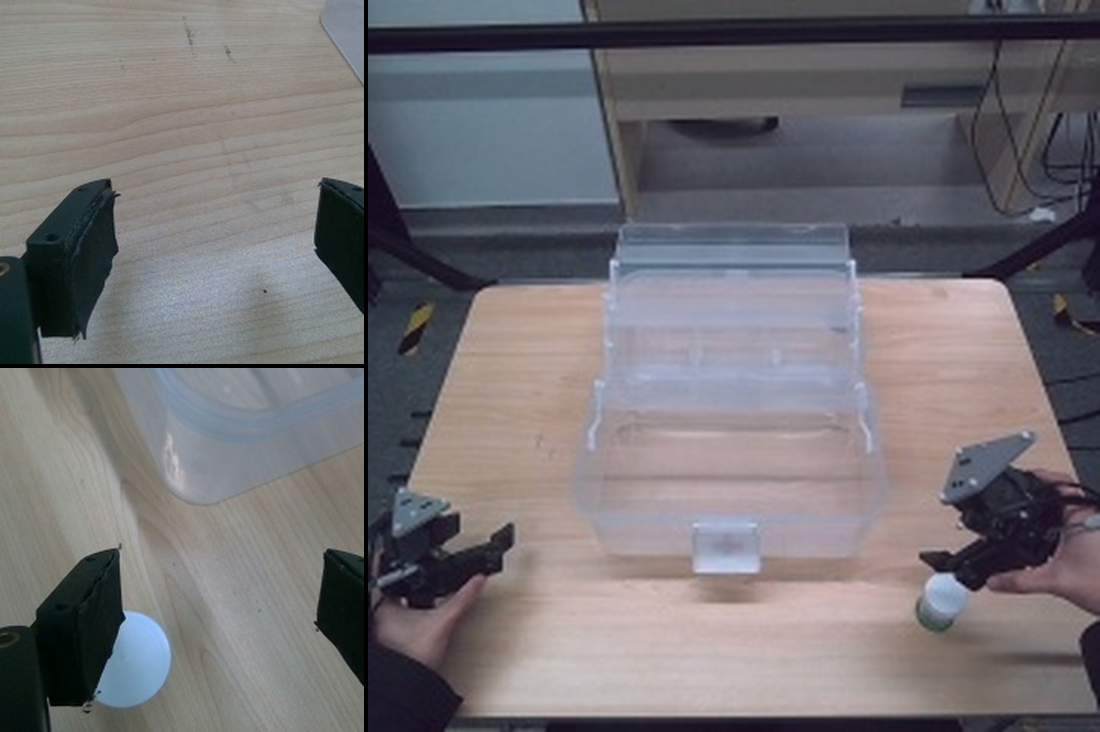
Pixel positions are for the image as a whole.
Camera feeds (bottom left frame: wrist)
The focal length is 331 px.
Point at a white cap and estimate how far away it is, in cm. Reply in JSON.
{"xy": [137, 659], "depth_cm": 14.0}
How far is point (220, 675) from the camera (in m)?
0.196
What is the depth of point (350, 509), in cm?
23.0
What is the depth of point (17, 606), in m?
0.192
